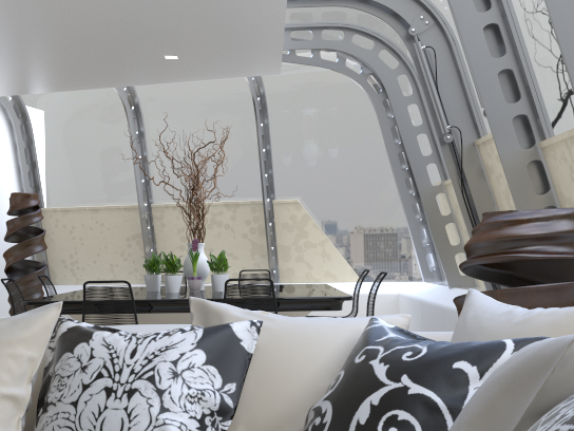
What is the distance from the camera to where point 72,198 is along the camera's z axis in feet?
38.5

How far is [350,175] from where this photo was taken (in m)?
10.9

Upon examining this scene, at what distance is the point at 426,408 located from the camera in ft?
6.31

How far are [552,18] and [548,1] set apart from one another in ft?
0.26

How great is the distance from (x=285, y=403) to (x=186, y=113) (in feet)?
29.9

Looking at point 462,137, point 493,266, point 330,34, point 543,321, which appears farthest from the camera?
point 330,34

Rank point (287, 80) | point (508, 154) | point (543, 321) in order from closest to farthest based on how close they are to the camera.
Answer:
point (543, 321) → point (508, 154) → point (287, 80)

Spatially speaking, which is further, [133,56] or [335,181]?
[335,181]

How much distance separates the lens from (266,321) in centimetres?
244

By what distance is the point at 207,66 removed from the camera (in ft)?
29.7

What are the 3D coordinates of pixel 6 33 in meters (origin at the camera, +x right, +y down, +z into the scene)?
(-2.26, -1.47, 7.46)

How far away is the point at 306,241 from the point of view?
11.2 meters

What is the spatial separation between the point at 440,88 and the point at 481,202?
94cm

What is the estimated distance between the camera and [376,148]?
10802 millimetres

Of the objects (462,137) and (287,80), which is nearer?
(462,137)

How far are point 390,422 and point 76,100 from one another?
9935 millimetres

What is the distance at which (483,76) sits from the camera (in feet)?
19.6

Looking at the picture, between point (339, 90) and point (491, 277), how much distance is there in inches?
270

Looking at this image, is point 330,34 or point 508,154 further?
point 330,34

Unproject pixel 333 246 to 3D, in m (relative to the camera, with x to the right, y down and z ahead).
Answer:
(0.55, 0.37, 11.12)

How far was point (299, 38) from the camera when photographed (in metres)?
9.59

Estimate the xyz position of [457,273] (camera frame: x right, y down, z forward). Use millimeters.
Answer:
(1601, 548, 9015)

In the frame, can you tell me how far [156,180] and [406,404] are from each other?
9.72 m
